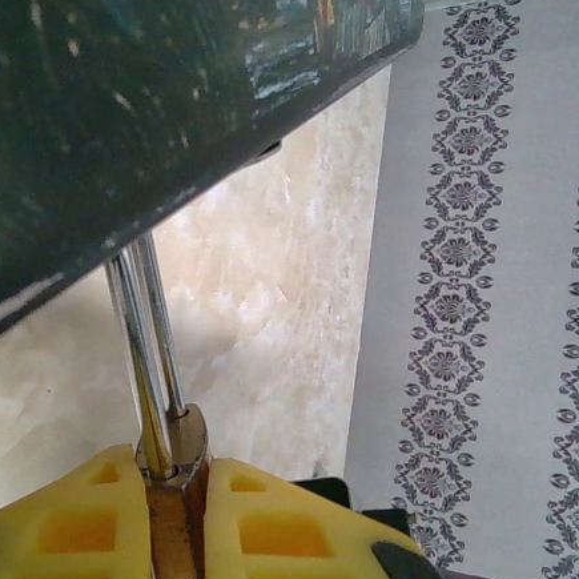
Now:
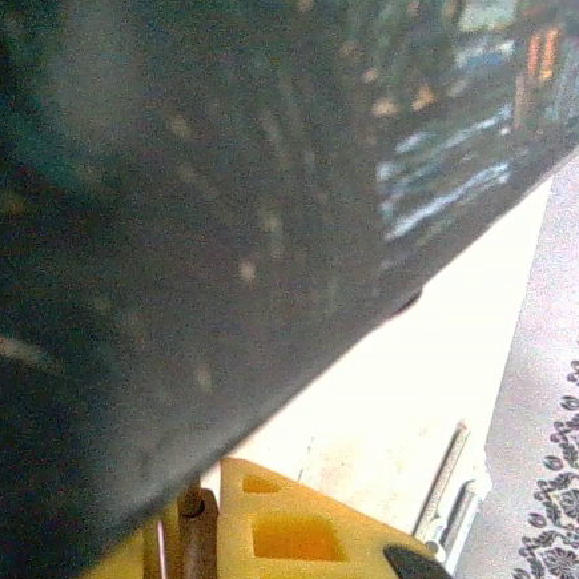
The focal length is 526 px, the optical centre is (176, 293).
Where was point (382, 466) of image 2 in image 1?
hidden
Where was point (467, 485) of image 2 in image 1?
hidden
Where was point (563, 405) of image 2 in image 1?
[401, 449]
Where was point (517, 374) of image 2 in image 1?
[362, 425]
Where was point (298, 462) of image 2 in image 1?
hidden
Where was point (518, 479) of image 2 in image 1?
hidden
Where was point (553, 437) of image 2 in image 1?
[396, 479]
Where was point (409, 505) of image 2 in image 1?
hidden
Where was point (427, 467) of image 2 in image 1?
hidden
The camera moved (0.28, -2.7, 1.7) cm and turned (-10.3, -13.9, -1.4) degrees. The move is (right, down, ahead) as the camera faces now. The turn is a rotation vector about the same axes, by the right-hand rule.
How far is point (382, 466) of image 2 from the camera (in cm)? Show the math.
In image 1: hidden, so can't triangulate
Estimated depth ≈ 29.0 cm
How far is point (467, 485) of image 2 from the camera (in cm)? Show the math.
In image 1: hidden, so can't triangulate
Estimated depth ≈ 37.4 cm
